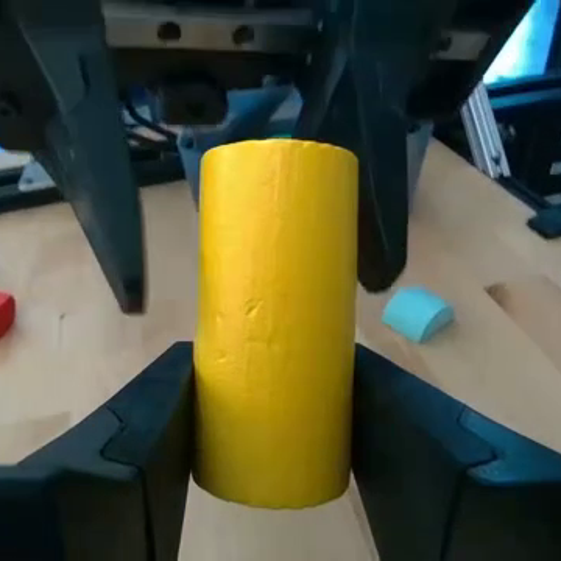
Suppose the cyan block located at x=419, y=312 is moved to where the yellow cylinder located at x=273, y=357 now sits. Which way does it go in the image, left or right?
left
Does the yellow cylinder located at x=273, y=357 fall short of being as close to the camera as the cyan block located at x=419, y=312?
no
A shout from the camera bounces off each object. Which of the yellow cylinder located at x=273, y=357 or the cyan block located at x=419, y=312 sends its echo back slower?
the cyan block
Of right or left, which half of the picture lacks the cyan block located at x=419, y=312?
left
